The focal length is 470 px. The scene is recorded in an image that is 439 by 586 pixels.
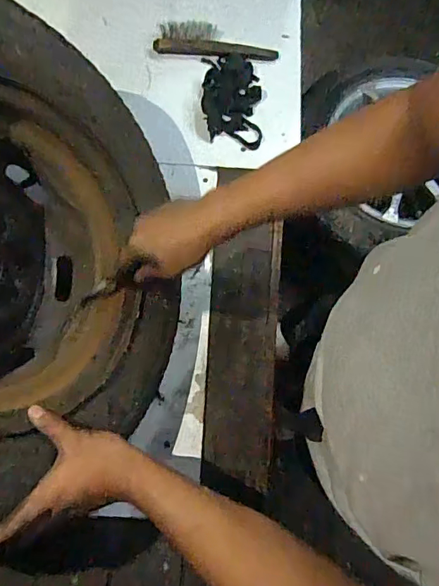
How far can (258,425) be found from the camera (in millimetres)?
659

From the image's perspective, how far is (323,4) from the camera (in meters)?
1.57

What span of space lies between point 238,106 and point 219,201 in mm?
392

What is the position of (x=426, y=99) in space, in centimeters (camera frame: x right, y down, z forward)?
(16.9, -15.8, 38.5)

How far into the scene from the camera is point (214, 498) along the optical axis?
416 mm

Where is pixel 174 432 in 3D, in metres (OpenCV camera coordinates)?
(-0.063, 0.196, 0.661)

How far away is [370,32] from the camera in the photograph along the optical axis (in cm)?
162.9

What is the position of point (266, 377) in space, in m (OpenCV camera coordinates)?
(0.069, 0.123, 0.687)

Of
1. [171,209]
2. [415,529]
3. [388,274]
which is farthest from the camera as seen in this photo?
[171,209]

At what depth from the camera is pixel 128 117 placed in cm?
57.4

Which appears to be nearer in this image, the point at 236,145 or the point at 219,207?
the point at 219,207

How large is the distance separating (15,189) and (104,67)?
359 mm

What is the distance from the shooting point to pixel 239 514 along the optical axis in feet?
1.33

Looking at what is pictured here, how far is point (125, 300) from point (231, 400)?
0.21 metres

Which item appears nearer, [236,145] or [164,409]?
[164,409]

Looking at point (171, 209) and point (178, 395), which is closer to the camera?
point (171, 209)

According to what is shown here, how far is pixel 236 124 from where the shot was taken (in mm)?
771

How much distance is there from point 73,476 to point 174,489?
0.09 metres

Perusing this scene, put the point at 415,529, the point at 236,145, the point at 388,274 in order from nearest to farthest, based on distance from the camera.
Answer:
the point at 415,529 → the point at 388,274 → the point at 236,145

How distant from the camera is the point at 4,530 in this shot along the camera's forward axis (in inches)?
15.84

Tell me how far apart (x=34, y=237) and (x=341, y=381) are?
391 millimetres

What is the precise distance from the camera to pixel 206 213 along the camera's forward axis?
45.4cm

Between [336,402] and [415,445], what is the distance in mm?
132
